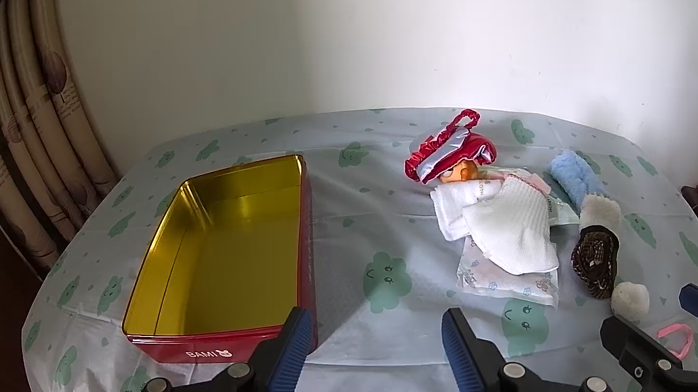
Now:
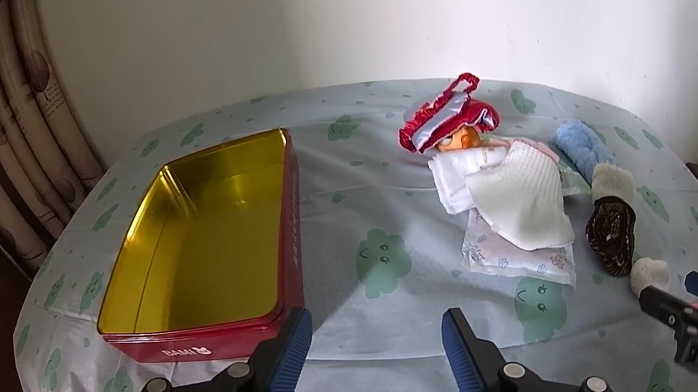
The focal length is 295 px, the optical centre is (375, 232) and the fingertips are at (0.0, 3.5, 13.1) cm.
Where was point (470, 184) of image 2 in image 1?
[466, 215]
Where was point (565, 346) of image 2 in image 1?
[545, 360]
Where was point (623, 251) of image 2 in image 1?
[606, 276]
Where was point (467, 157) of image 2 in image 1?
[465, 189]
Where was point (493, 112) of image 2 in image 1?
[490, 147]
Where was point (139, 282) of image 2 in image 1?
[159, 288]
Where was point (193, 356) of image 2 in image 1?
[213, 358]
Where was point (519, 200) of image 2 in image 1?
[510, 230]
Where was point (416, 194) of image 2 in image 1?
[418, 221]
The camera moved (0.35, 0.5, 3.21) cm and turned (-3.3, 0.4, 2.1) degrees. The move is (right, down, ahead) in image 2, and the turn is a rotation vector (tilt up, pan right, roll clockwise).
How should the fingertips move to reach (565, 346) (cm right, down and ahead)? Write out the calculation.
Match in image 1: (545, 360)
Lens distortion: too large to triangulate
Estimated depth ~ 17.0 cm
Right of the camera ~ 13.8 cm
Down from the camera ~ 8.2 cm
Offset = (right, down, depth) - fingertips = (13.8, 8.2, 17.0) - (0.0, 3.5, 13.1) = (13.8, 4.7, 3.9) cm
Between the fingers? no
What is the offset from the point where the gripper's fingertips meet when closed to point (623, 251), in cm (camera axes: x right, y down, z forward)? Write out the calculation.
Match in image 1: (606, 276)
Lens distortion: too large to triangulate
Estimated depth ~ 19.8 cm
Right of the camera ~ 22.7 cm
Down from the camera ~ 1.7 cm
Offset = (right, down, depth) - fingertips = (22.7, 1.7, 19.8) - (0.0, 3.5, 13.1) = (22.7, -1.8, 6.7) cm
Between the fingers? no
